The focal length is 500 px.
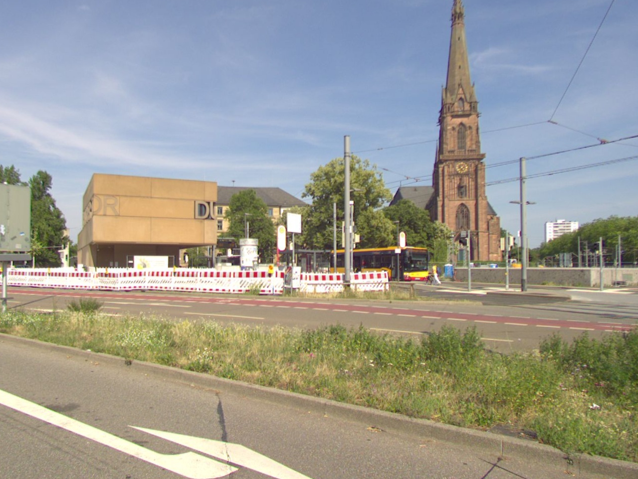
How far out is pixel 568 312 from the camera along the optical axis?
58.5ft

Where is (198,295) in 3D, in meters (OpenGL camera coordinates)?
(-5.52, -2.48, -22.21)

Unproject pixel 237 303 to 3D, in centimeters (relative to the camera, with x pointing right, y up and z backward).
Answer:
(-307, -232, -1849)

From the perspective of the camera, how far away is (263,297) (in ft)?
67.3

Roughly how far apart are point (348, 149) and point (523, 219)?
38.1ft

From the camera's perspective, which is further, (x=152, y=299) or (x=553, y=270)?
(x=553, y=270)

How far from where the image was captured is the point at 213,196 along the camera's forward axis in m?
37.5

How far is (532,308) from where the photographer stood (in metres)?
19.2

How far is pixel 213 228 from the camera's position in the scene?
37.4 metres

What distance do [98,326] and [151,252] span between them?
29.9 meters

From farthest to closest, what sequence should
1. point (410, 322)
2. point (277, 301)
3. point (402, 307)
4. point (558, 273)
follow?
point (558, 273)
point (277, 301)
point (402, 307)
point (410, 322)

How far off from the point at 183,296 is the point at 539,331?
51.7 feet

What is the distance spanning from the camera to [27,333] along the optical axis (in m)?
8.72

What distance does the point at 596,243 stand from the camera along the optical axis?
36.0 m

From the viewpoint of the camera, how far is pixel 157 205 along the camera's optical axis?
3537 cm

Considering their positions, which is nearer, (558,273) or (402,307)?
(402,307)

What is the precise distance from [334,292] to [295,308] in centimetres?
493

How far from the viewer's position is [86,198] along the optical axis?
39.0 m

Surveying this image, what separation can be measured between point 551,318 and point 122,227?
28.1m

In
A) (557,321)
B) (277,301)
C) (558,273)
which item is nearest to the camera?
(557,321)

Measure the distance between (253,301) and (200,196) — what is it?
19647mm

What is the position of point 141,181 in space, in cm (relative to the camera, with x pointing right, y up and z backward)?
(-1285, 406, -3483)

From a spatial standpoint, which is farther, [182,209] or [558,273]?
[558,273]
